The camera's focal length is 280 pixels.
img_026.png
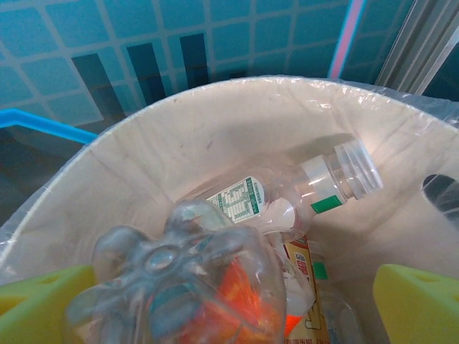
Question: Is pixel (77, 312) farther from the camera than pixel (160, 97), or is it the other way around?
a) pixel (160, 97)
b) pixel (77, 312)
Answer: a

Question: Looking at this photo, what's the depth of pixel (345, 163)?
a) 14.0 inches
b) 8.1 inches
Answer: b

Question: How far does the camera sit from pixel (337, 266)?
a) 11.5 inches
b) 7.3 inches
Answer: a

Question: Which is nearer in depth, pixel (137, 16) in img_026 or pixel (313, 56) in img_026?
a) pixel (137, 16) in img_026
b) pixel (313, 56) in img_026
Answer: a

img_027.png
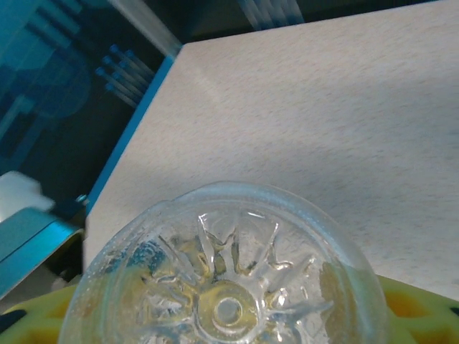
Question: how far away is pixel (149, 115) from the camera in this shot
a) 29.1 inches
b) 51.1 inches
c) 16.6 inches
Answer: a

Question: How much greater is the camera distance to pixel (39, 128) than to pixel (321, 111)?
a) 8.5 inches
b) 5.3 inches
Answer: a

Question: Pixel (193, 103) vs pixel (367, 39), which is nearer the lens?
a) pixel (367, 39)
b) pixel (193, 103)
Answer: a

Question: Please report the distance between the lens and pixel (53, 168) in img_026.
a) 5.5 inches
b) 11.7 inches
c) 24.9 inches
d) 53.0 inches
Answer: b

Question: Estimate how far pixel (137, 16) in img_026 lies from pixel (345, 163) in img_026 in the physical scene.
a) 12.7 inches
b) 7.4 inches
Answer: b

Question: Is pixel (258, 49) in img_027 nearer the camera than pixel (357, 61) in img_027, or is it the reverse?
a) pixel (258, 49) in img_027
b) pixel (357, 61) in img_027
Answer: b

